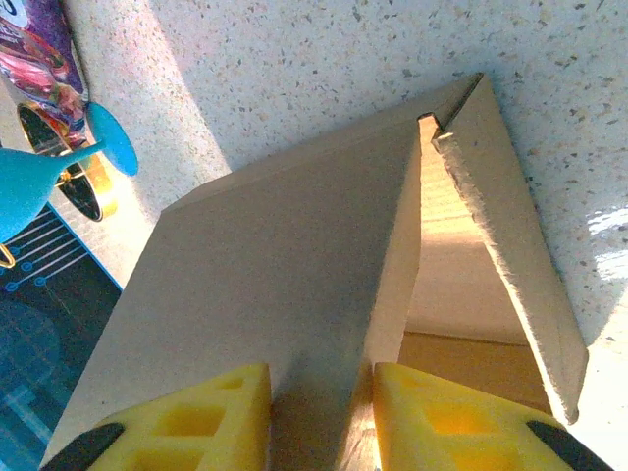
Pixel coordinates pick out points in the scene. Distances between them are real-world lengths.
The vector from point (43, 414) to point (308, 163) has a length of 30.5 inches.
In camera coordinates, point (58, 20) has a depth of 11.2 inches.
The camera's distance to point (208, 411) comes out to 2.8 inches.
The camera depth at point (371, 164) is 4.8 inches.
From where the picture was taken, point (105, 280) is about 30.8 inches away.
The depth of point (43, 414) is 26.2 inches.
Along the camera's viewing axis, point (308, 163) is 5.9 inches out.
